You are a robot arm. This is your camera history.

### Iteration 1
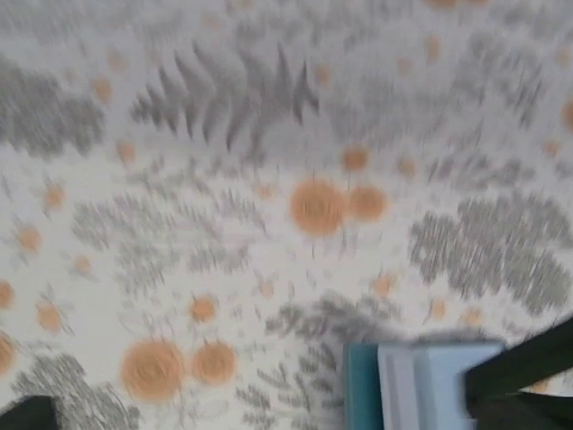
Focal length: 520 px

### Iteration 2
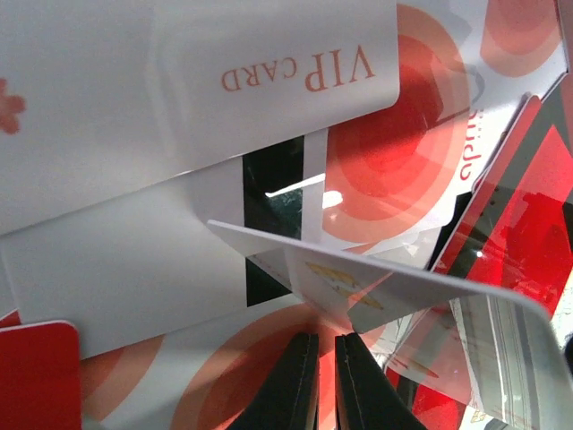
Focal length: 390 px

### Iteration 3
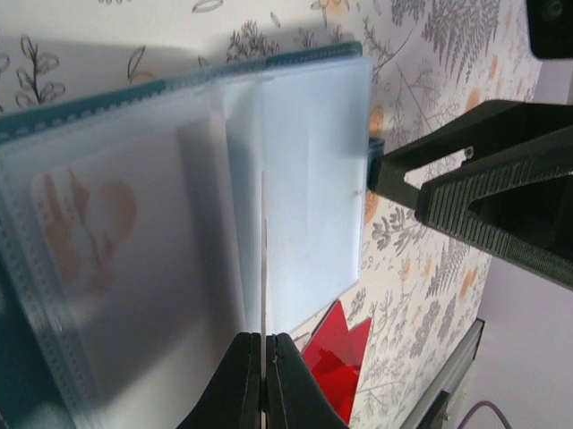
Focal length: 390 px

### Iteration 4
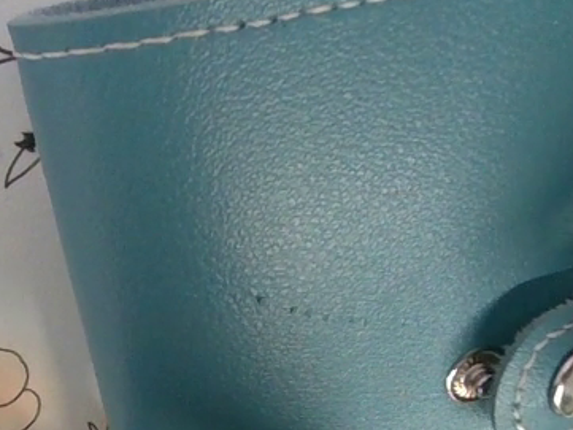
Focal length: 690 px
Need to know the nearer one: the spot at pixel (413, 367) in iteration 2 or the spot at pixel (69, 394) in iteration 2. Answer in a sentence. Looking at the spot at pixel (413, 367) in iteration 2 and the spot at pixel (69, 394) in iteration 2, the camera sits closer to the spot at pixel (69, 394) in iteration 2.
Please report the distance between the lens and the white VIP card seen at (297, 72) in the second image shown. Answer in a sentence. The picture puts the white VIP card seen at (297, 72) in the second image shown at a depth of 2.7 inches.
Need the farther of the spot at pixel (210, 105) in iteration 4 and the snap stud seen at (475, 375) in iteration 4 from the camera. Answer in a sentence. Of the spot at pixel (210, 105) in iteration 4 and the snap stud seen at (475, 375) in iteration 4, the more remote from the camera is the snap stud seen at (475, 375) in iteration 4.
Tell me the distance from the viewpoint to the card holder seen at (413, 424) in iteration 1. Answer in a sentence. The z-distance from the camera to the card holder seen at (413, 424) in iteration 1 is 13.5 inches.
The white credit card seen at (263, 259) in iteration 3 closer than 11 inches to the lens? yep
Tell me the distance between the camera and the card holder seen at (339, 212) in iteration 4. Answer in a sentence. Relative to the camera, the card holder seen at (339, 212) in iteration 4 sits at a depth of 2.9 inches.
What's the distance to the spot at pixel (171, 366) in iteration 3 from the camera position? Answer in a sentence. Relative to the camera, the spot at pixel (171, 366) in iteration 3 sits at a depth of 4.0 inches.
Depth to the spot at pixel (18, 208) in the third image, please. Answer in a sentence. The camera's distance to the spot at pixel (18, 208) in the third image comes out to 2.3 inches.
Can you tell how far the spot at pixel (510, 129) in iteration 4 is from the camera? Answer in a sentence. The distance between the lens and the spot at pixel (510, 129) in iteration 4 is 3.1 inches.
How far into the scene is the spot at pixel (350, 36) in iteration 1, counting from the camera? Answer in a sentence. In camera coordinates, the spot at pixel (350, 36) in iteration 1 has a depth of 18.7 inches.
